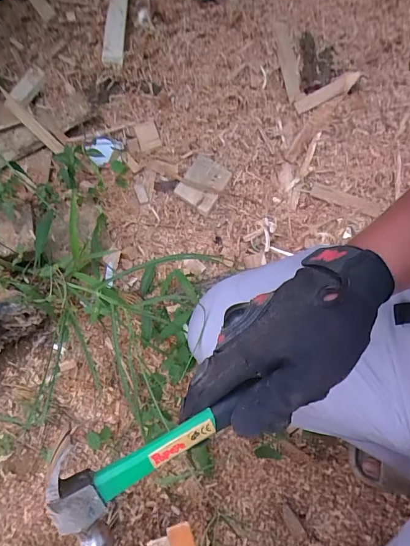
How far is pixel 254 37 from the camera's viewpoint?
0.928m

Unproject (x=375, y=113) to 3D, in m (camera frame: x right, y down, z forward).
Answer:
(0.378, -0.355, 0.861)

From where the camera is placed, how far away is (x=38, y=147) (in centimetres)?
84.8

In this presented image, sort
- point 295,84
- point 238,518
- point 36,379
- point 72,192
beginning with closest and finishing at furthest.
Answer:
point 238,518 < point 36,379 < point 72,192 < point 295,84

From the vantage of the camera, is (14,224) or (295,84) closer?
(14,224)

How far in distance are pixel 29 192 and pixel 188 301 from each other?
415 mm

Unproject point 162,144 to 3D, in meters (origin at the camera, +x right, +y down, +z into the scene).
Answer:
(-0.100, -0.300, 0.894)

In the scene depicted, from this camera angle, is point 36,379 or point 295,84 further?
point 295,84

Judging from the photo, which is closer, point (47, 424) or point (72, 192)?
point (47, 424)

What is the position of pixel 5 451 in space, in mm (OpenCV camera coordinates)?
(-356, 317, 666)

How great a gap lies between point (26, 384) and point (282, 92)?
82.4 centimetres

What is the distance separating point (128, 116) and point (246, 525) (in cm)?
89.7

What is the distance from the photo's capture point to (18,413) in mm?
686

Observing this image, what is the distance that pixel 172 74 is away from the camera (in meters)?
0.927

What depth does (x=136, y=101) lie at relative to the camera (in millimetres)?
933

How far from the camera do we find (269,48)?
36.20 inches

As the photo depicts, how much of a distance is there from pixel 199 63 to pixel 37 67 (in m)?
0.390

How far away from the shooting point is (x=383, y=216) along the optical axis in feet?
1.005

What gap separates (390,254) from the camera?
0.900 feet

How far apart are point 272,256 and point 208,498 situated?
1.542ft

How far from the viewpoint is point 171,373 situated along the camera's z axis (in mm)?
720

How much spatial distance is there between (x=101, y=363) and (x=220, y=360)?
516 mm

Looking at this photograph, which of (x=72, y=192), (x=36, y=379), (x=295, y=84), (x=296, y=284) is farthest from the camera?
(x=295, y=84)
